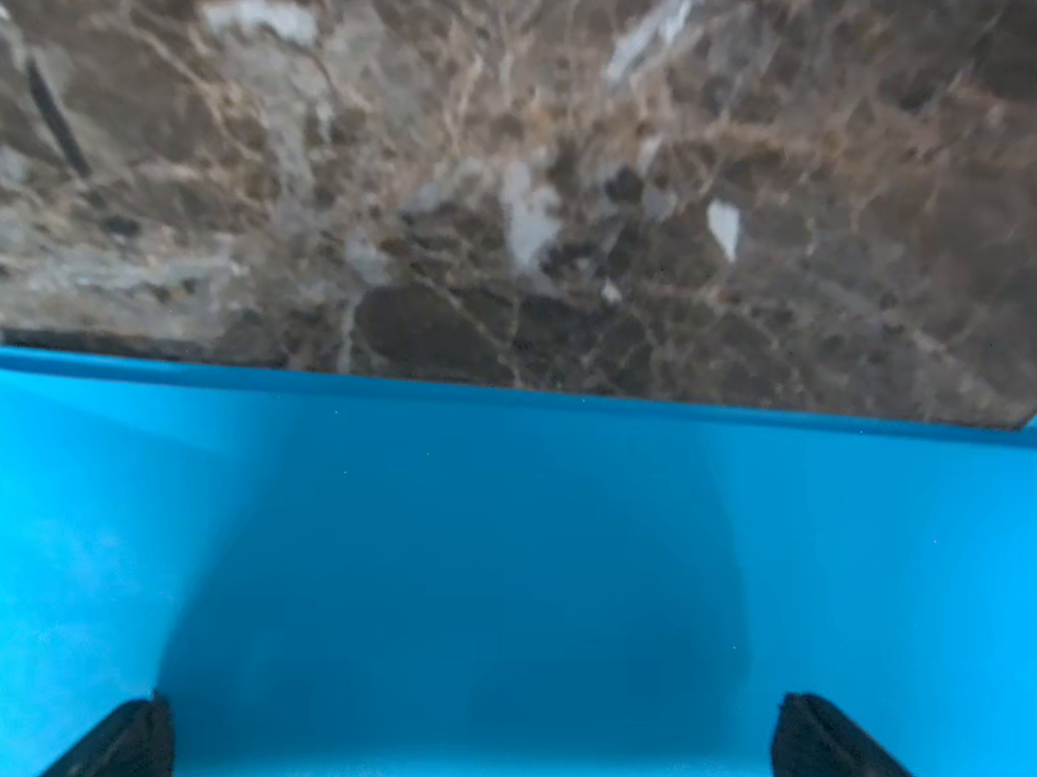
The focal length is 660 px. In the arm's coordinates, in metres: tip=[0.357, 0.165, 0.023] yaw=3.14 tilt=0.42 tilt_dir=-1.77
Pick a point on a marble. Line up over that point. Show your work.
Marble: at (774, 82)
Where the gripper would land: (459, 695)
Error right in the picture: about 0.049 m
Error up in the picture: about 0.090 m
Picture right, in the arm's axes = (cos(yaw), sin(yaw)) = (cos(3.14), sin(3.14)) = (-1.000, 0.002)
Picture up, in the arm's axes = (-sin(yaw), cos(yaw)) = (-0.002, -1.000)
Move = error right * picture right + error up * picture up = 0.049 * (-1.000, 0.002) + 0.090 * (-0.002, -1.000) = (-0.049, -0.090) m
New position = tip + move = (0.357, 0.165) + (-0.049, -0.090) = (0.308, 0.075) m
Distance to move = sqrt((-0.049)^2 + (-0.090)^2) = 0.102 m
Lined up to begin with (within 0.02 m)? 0.102 >= 0.02, so no
